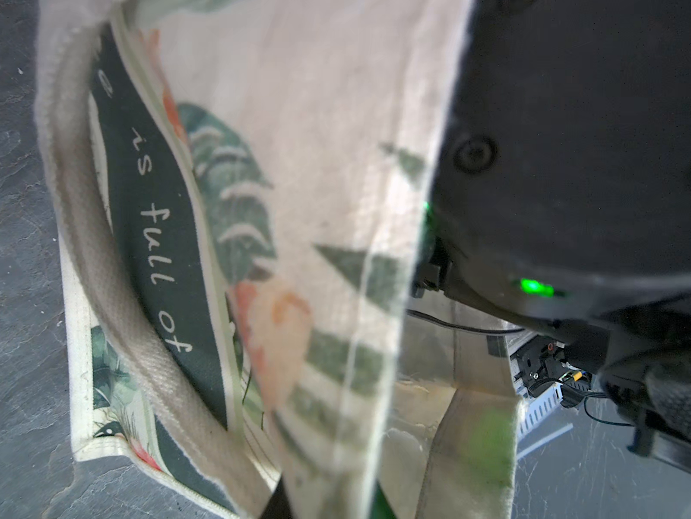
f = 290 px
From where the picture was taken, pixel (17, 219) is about 22 cm away.
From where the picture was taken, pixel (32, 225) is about 22 cm away.
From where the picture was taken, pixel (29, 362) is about 22 cm away.
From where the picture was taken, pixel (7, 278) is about 22 cm away.
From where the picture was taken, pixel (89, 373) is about 24 cm away.
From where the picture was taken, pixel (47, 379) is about 23 cm away.
